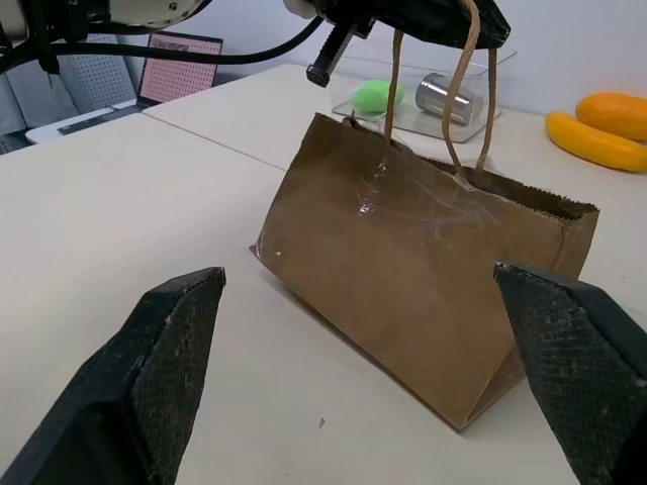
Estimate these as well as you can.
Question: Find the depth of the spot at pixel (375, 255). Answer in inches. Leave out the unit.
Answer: 10.3

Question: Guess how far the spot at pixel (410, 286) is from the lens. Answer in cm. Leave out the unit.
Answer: 24.5

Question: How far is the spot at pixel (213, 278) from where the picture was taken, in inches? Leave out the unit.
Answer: 3.7

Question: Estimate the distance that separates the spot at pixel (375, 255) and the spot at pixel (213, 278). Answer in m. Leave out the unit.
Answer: 0.179

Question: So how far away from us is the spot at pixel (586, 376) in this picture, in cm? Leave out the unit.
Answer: 6.8

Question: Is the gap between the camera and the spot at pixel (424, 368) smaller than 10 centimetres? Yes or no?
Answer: No.

